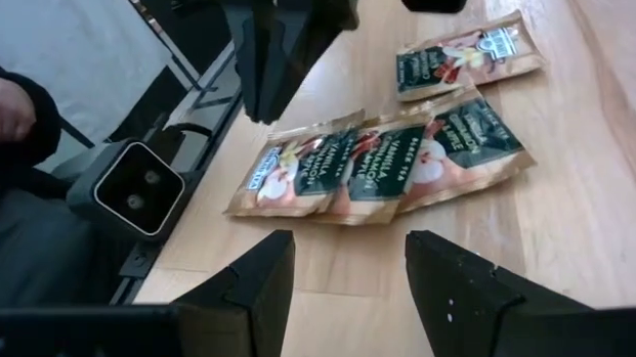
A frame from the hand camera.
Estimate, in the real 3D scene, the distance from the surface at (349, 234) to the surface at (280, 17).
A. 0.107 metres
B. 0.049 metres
A
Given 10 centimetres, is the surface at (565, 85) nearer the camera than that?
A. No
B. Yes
A
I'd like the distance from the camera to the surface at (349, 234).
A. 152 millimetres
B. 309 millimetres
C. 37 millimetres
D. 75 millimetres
A
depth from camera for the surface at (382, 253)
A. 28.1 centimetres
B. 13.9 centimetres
B
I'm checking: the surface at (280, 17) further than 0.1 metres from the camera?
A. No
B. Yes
B
